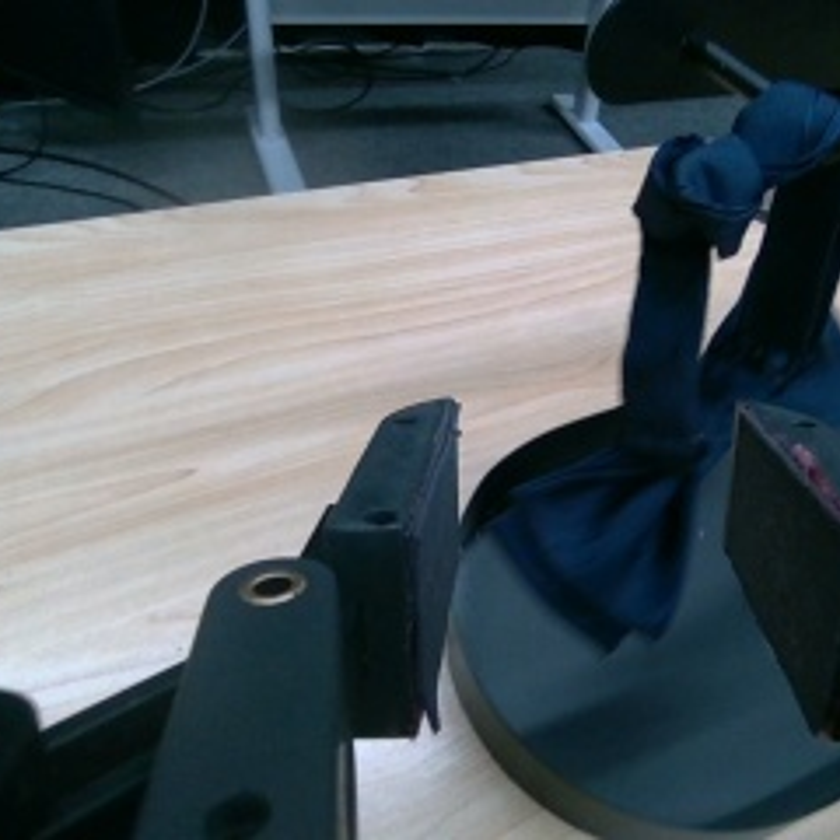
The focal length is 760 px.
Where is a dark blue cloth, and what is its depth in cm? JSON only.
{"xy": [596, 526], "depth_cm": 18.9}
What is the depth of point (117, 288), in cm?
35.1
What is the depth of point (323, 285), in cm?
37.3
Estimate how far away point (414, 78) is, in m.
1.891
